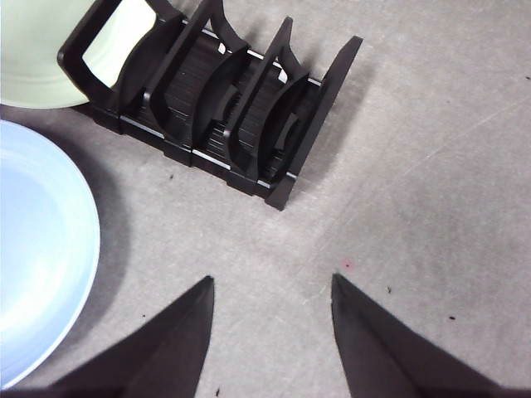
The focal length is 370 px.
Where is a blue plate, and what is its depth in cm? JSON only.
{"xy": [48, 221], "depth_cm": 28.2}
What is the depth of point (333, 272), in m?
0.298
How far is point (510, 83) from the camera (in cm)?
36.2
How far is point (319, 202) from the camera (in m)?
0.313
